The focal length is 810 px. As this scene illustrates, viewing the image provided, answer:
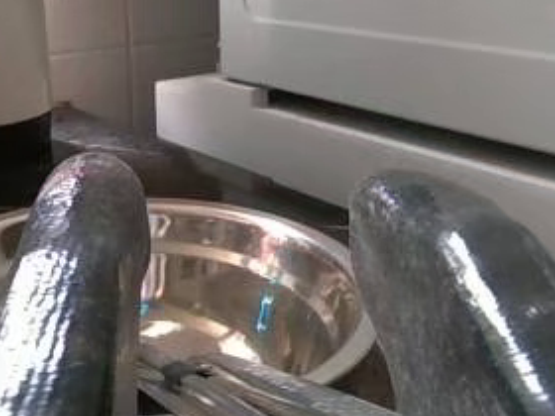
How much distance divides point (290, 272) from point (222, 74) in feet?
1.25

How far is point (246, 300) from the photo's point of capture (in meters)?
0.28

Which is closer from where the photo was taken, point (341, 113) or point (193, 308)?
point (193, 308)

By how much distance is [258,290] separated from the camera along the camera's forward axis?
0.27 metres

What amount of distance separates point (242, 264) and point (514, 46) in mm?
215

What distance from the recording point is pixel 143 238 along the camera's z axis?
9.0cm

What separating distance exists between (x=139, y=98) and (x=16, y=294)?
0.73 meters

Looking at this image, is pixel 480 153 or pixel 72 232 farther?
pixel 480 153

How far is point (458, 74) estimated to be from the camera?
0.45 m

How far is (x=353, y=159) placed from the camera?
51.5 centimetres

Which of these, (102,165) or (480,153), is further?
(480,153)

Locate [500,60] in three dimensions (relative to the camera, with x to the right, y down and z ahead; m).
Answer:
(0.114, -0.077, 0.423)

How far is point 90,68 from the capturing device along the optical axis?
2.415ft

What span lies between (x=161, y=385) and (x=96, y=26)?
58.5 cm

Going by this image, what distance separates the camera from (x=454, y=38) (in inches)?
17.37

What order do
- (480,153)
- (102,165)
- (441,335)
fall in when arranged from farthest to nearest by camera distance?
(480,153)
(102,165)
(441,335)

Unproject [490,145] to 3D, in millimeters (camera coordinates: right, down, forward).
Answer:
(116, -35, 455)

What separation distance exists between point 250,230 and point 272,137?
30.4 cm

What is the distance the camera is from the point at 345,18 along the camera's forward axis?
0.50 metres

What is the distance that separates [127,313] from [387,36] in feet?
1.41

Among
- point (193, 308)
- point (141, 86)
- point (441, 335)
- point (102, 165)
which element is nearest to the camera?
point (441, 335)

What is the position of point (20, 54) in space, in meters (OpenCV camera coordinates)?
(-0.178, -0.107, 0.525)

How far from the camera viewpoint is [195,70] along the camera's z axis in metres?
0.81
